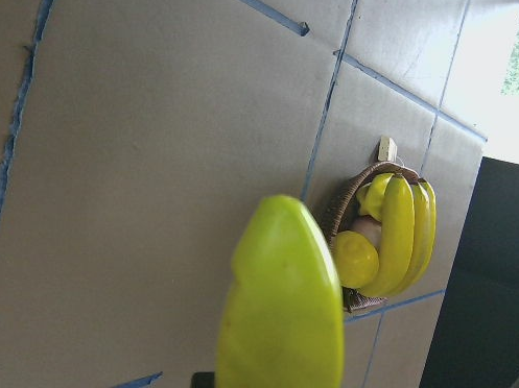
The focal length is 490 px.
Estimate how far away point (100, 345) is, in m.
0.43
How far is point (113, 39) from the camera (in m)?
0.38
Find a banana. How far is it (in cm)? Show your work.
Location: (396, 244)
Edges: (378, 297), (408, 185)
Size in the image = √((408 - 378)² + (297 - 185)²) = 116 px
True size ≈ 16.0 cm
Depth = focal length × true size / size in the image = 490 × 16.0 / 116 = 67.6 cm
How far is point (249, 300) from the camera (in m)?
0.23
